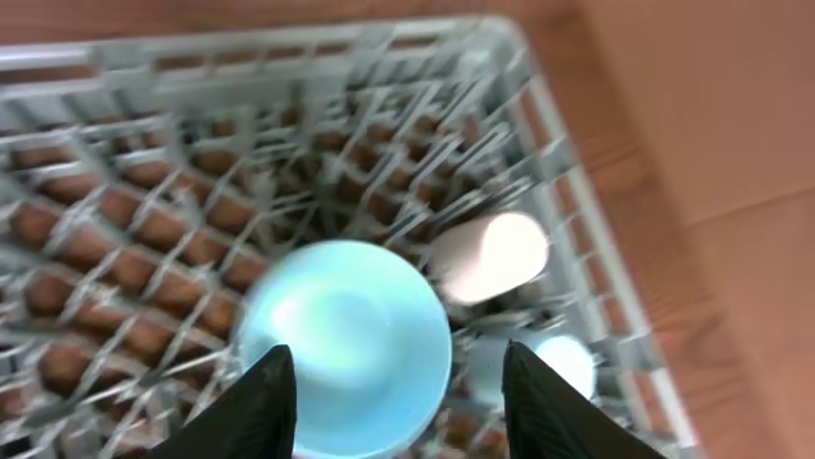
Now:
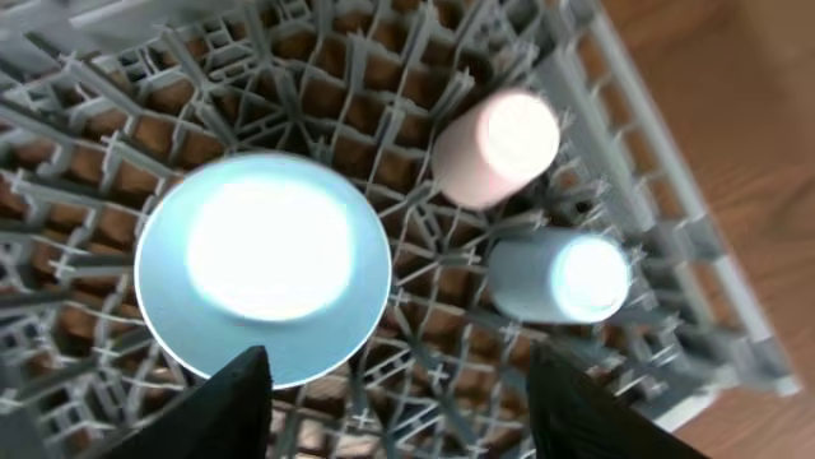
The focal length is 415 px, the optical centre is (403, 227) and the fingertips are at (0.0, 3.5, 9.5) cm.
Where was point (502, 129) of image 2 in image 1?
[498, 241]
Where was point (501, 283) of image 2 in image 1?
[480, 373]
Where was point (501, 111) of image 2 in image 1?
[501, 226]
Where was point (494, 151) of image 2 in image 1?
[489, 257]
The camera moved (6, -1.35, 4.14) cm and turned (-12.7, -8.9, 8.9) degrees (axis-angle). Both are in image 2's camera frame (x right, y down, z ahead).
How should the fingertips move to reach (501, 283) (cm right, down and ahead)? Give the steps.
Match in image 1: (480, 373)
Lens distortion: small
Corrected for the turn = (480, 373) rotated by (12.7, 8.9, -8.9) degrees = (559, 262)
Parallax in x = 559 − 501 = 58 px
Pixels from centre = 559 − 403 = 156 px
Depth = (focal length × move right − pixels from centre × move ahead) ÷ parallax = (415 × 6 − 156 × 4.14) ÷ 58 = (2490 − 645.84) ÷ 58 = 1844.16 ÷ 58 = 31.8 cm
Right of the camera = (x − centre x) × depth ÷ focal length = (501 − 403) × 31.8 ÷ 415 = 7.5 cm
Down from the camera = (y − centre y) × depth ÷ focal length = (283 − 227) × 31.8 ÷ 415 = 4.3 cm
Offset = (right, down, depth) − fingertips = (7.5, 4.3, 31.8) − (0.0, 3.5, 9.5) = (7.5, 0.8, 22.3) cm
Is that point where the fingertips would close? no
